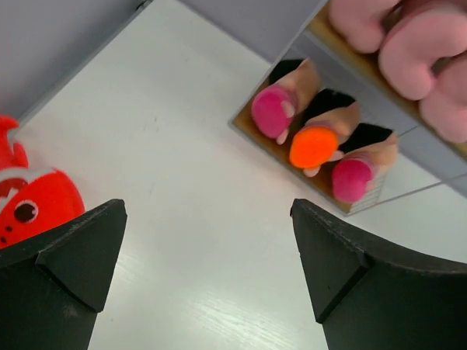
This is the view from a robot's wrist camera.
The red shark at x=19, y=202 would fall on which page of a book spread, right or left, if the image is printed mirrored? Right
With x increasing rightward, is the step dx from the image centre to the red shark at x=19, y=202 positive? No
